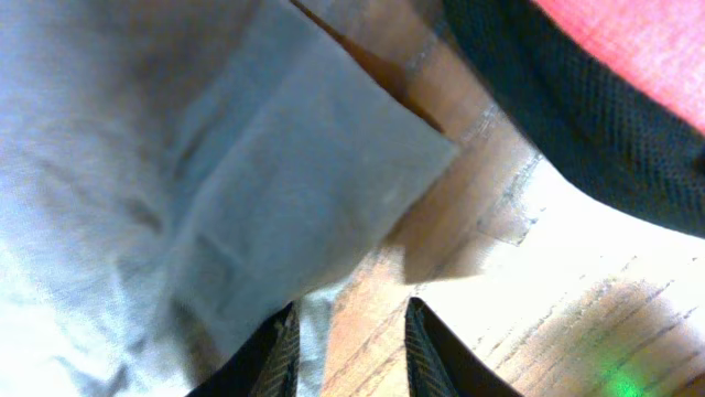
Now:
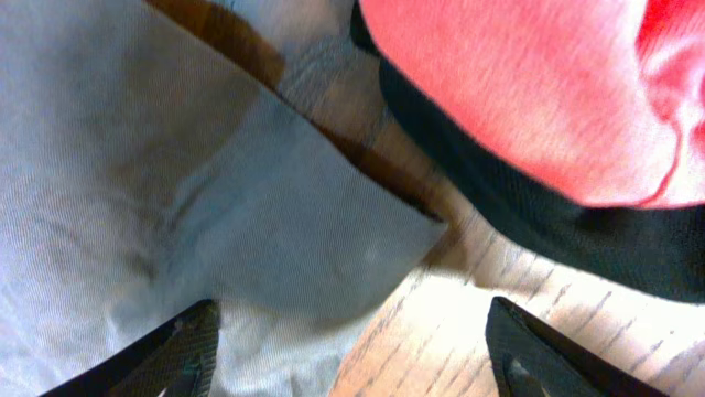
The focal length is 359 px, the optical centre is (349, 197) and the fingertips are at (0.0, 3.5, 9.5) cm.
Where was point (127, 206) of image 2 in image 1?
[124, 143]
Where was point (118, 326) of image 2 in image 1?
[124, 277]
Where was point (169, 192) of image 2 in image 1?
[171, 130]
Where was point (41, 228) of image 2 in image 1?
[26, 163]
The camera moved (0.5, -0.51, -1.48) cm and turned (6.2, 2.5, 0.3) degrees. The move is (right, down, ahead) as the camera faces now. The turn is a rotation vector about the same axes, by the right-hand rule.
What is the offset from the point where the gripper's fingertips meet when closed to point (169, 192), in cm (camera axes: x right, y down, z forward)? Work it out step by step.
Same point in image 1: (171, 130)
Lens distortion: small
With the camera's turn undone = (171, 130) rotated by (-6.2, -2.5, -0.3) degrees = (153, 169)
Parallax in y = 169 − 192 = -23 px
Pixels from centre = 169 − 197 = -28 px
Depth = (focal length × move down − pixels from centre × move ahead) ÷ parallax = (359 × (-0.51) − (-28) × (-1.48)) ÷ (-23) = (-183.09 − 41.44) ÷ (-23) = -224.53 ÷ (-23) = 9.8 cm
Right of the camera = (x − centre x) × depth ÷ focal length = (169 − 349) × 9.8 ÷ 359 = -4.9 cm
Down from the camera = (y − centre y) × depth ÷ focal length = (192 − 197) × 9.8 ÷ 359 = -0.1 cm
Offset = (right, down, depth) − fingertips = (-4.9, -0.1, 9.8) − (0.0, 3.5, 9.5) = (-4.9, -3.6, 0.3) cm
Between the fingers? no
